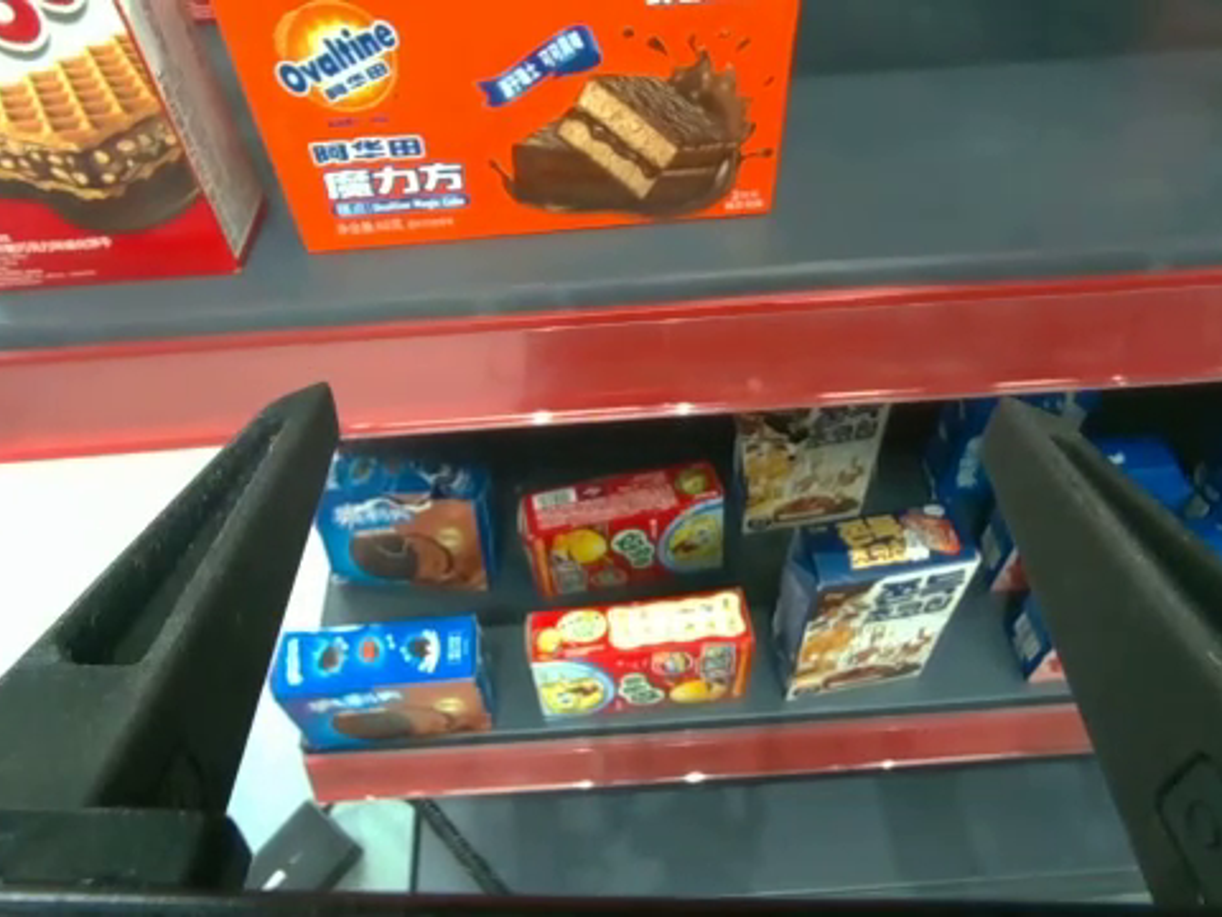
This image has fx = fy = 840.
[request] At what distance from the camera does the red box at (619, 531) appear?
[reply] 596 mm
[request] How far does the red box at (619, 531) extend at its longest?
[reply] 139 mm
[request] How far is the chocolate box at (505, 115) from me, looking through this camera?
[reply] 264 mm
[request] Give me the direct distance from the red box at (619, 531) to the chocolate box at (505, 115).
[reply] 370 mm
